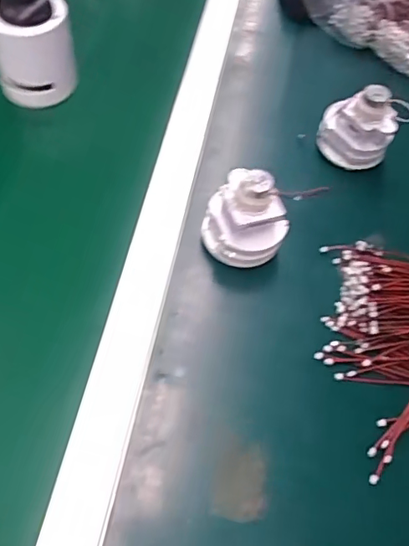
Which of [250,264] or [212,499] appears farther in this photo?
[250,264]

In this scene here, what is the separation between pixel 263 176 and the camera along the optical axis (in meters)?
0.416

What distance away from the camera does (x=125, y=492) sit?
1.254 ft

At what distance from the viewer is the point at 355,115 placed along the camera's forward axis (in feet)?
1.627

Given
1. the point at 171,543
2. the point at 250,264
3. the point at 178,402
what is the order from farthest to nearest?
1. the point at 250,264
2. the point at 178,402
3. the point at 171,543

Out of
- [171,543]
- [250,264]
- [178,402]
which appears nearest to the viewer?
[171,543]

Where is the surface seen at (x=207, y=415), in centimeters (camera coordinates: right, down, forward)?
(0.3, 10.7, 41.3)

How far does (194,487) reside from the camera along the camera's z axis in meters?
0.390

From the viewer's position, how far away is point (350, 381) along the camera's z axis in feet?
1.411

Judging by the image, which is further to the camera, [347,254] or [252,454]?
[347,254]

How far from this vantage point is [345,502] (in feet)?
1.285

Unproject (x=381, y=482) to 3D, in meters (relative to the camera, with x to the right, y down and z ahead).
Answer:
(0.129, 0.150, 0.396)

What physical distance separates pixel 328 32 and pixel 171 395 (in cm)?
50.6

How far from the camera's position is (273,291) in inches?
18.41

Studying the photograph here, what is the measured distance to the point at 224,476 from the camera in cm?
39.5

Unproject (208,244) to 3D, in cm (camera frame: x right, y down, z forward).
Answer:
(0.4, -2.7, 46.4)

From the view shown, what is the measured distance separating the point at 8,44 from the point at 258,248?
0.315m

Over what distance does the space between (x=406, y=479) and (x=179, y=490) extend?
0.165 metres

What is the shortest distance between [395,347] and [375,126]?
20.9 centimetres

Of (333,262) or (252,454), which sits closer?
(252,454)

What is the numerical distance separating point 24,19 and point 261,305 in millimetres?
355

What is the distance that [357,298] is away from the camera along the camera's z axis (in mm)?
442

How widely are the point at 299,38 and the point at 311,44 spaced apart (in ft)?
0.059
